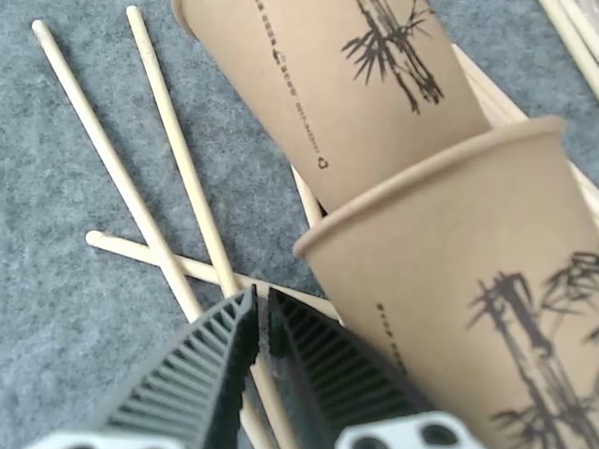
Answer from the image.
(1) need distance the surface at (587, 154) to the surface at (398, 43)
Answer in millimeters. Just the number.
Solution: 103
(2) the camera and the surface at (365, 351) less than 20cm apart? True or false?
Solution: true
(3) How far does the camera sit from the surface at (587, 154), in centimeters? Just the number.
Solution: 16.7
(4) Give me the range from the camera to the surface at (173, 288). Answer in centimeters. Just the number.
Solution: 14.6
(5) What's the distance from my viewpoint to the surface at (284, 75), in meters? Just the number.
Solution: 0.117
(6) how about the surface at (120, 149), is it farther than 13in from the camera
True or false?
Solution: false
